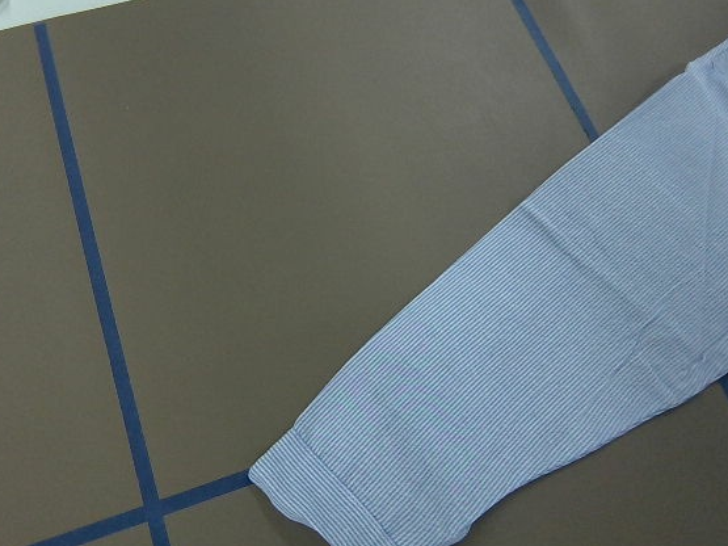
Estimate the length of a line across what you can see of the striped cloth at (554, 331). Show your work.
Physical span ≈ 16.2 cm
Edge pixels: (482, 242), (632, 427)
Span in the image = √((632 - 482)² + (427 - 242)²) = 238 px
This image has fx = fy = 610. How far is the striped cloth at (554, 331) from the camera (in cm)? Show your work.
Distance from the camera = focal length · physical span / span in the image = 610 · 16.2 / 238 = 41.5 cm
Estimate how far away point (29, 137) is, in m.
0.467
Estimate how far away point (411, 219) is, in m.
0.458
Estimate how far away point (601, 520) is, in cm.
39.2
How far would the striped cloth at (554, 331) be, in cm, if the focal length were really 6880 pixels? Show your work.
Distance from the camera = focal length · physical span / span in the image = 6880 · 16.2 / 238 = 468.3 cm
